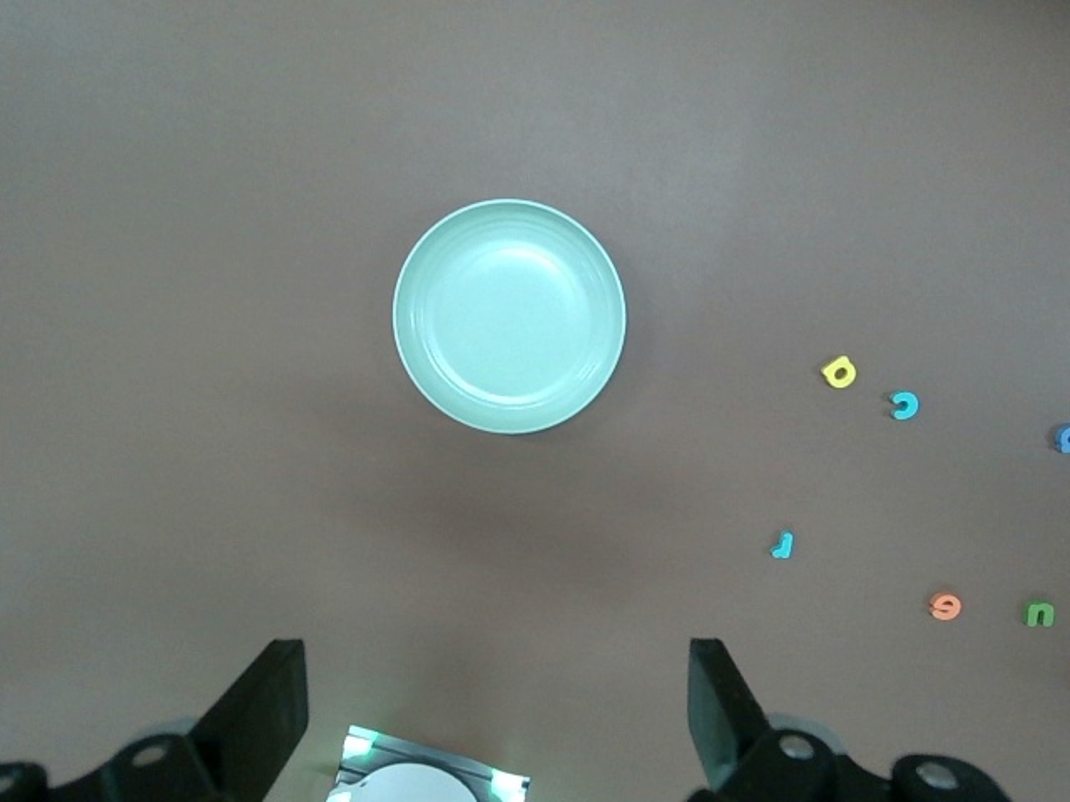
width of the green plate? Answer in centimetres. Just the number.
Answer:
19.7
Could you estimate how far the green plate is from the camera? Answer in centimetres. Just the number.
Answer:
56.3
